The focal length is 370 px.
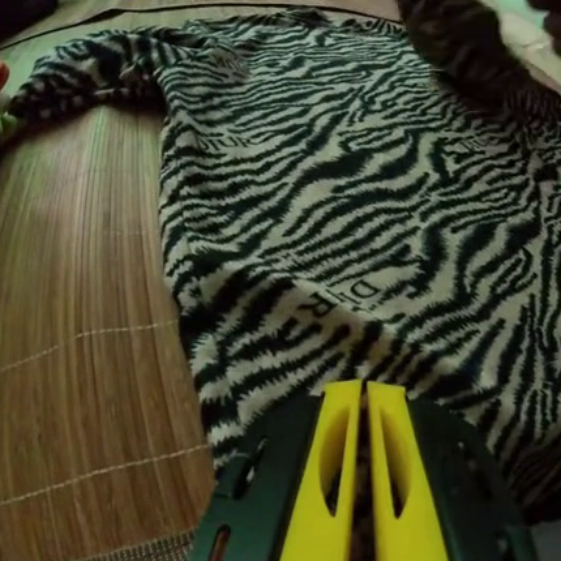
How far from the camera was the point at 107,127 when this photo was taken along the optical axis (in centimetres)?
43.0

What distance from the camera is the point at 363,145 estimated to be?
0.445m

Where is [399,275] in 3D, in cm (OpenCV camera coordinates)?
(10.3, -0.7, 31.5)

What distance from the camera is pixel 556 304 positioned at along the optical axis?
12.61 inches

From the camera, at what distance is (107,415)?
0.219m

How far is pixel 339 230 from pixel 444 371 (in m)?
0.161

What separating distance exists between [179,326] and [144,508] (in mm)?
123

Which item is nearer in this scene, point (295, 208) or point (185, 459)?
point (185, 459)

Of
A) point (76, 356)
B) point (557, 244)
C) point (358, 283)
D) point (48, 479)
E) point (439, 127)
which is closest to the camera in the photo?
point (48, 479)

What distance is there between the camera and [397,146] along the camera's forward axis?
457mm

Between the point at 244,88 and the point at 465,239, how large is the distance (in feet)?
1.205

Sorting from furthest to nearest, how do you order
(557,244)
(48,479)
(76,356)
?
(557,244), (76,356), (48,479)

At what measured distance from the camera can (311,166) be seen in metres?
0.402

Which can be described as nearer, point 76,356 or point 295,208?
point 76,356

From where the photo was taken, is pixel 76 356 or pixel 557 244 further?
pixel 557 244

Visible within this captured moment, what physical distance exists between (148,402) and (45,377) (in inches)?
3.29

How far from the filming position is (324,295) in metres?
0.271

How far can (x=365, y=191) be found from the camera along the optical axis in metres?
0.386

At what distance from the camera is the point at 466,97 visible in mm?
615

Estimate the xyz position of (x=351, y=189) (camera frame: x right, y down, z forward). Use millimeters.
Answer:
(70, -96, 384)

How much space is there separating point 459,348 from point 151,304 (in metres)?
0.244

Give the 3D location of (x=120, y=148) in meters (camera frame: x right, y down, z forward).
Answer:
(-0.181, -0.156, 0.403)

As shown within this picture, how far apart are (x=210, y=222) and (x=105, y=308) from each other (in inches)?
4.52
